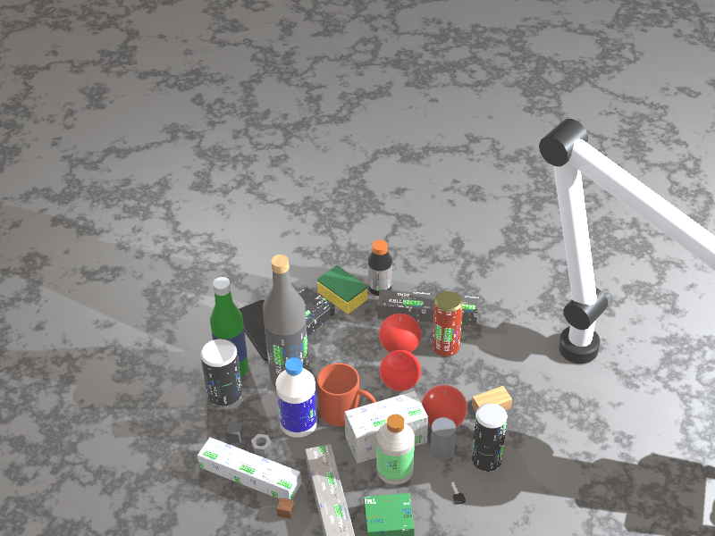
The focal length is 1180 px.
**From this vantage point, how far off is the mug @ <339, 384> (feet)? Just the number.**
7.2

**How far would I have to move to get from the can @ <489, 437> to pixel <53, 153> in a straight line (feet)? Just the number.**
4.3

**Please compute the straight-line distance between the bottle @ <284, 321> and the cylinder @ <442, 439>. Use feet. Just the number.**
1.1

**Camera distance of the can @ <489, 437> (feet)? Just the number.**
6.6

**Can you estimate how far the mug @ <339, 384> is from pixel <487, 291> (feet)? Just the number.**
1.3

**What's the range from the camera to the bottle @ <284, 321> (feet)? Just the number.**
6.8

